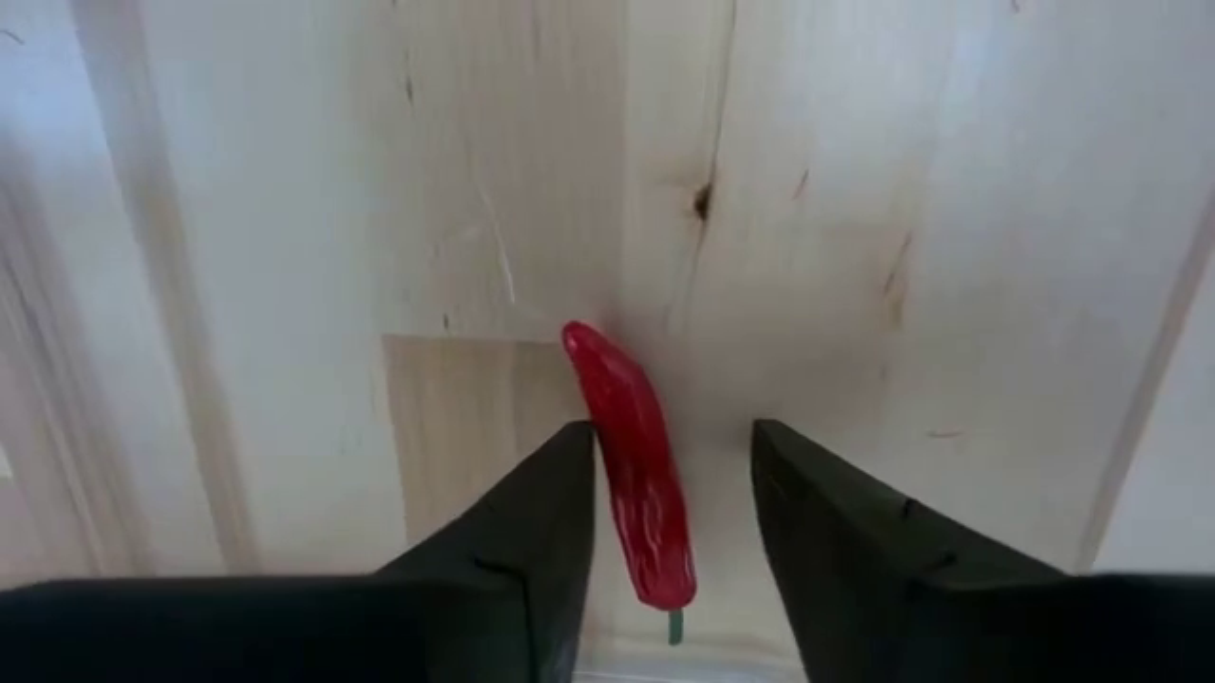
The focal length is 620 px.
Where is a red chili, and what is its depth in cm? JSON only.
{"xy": [638, 471], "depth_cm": 10.5}
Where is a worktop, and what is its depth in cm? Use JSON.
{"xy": [912, 226], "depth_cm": 9.4}
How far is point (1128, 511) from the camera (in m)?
0.108
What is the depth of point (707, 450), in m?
0.112
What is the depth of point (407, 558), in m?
0.062
